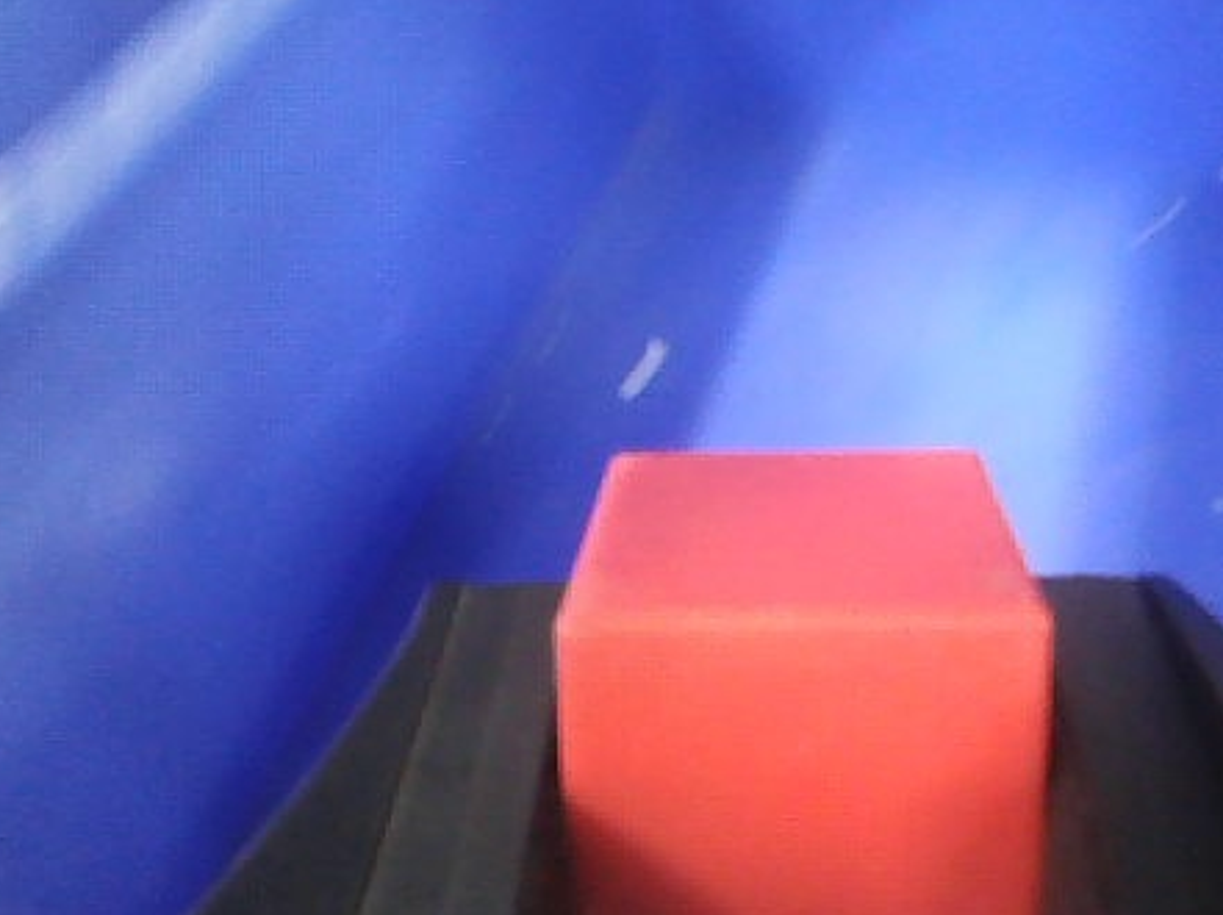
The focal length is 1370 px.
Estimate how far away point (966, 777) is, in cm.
9.5
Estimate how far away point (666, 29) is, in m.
0.508
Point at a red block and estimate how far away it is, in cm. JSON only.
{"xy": [808, 639], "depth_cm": 9.3}
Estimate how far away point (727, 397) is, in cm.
43.5
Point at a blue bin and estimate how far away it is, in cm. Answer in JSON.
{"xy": [456, 92], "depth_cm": 38.3}
